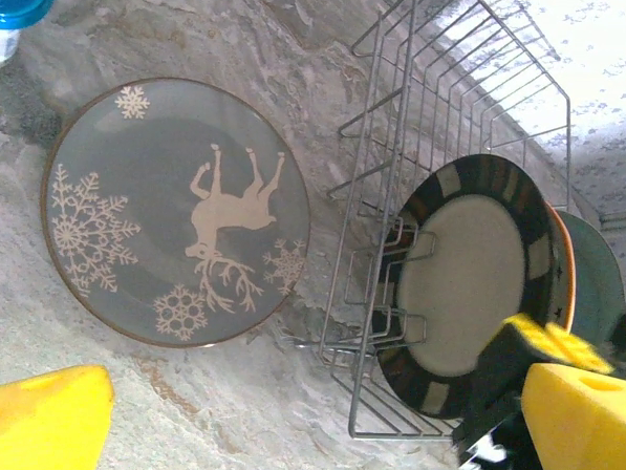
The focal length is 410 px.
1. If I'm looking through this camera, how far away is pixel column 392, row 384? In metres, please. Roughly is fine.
Looks like 0.39 metres.
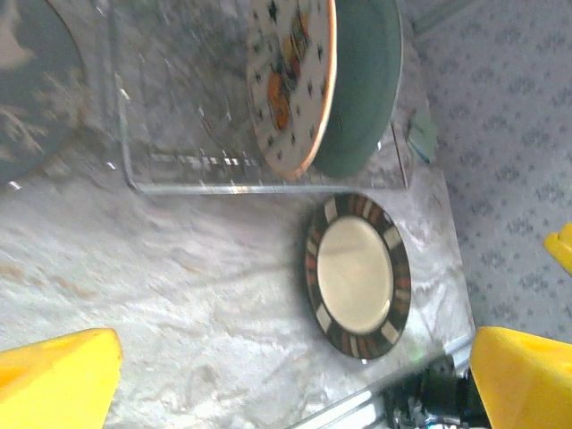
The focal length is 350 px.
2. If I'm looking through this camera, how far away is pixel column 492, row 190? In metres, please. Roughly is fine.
Looks like 0.76 metres.
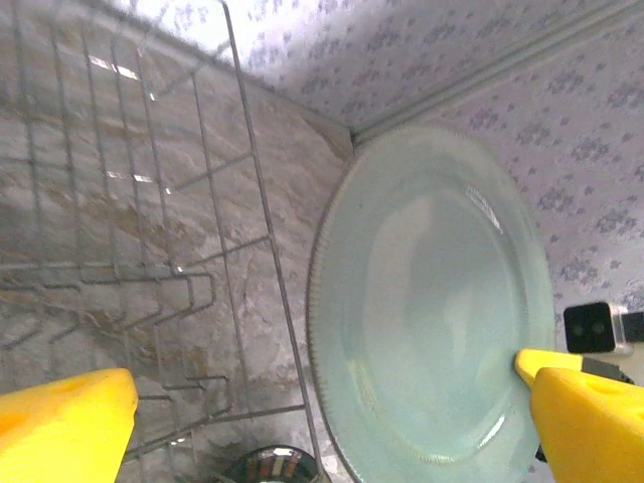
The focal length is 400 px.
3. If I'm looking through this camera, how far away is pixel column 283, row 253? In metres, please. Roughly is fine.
Looks like 0.52 metres.
